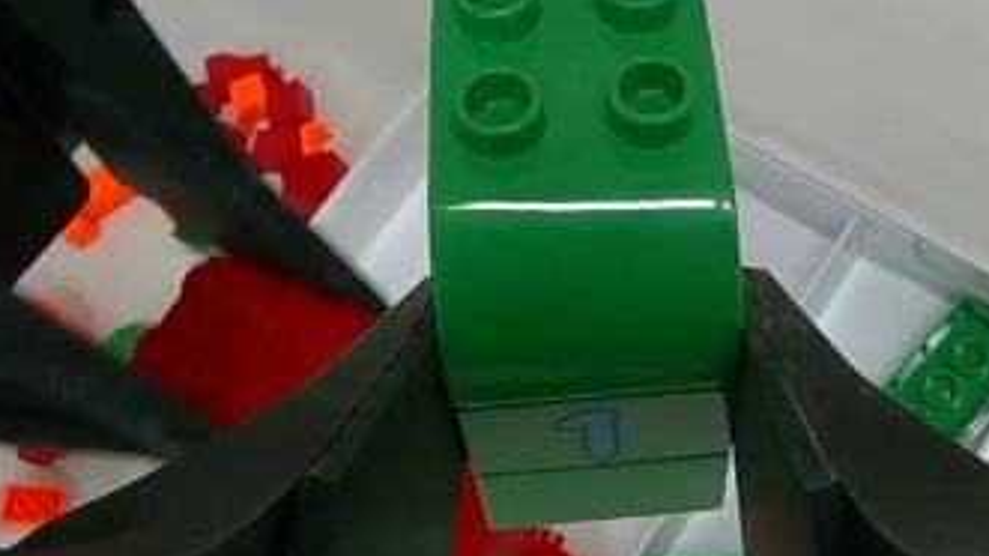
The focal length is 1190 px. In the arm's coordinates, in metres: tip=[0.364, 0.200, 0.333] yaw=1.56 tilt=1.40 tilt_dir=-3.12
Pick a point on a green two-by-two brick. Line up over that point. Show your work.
Green two-by-two brick: pixel (584, 219)
Where the gripper would land: (604, 298)
Gap right in the image: about 0.005 m
Gap up in the image: about -0.004 m
Image right, in the arm's axes = (cos(yaw), sin(yaw)) = (cos(1.56), sin(1.56)) = (0.011, 1.000)
Image up, in the arm's axes = (-sin(yaw), cos(yaw)) = (-1.000, 0.011)
Move = gap right * image right + gap up * image up = 0.005 * (0.011, 1.000) + (-0.004) * (-1.000, 0.011) = (0.004, 0.005) m
Target = tip + move = (0.364, 0.200) + (0.004, 0.005) = (0.368, 0.205) m
Distance to move = sqrt(0.004^2 + 0.005^2) = 0.006 m
Lined up before the move (within 0.02 m)? 0.006 < 0.02, so yes
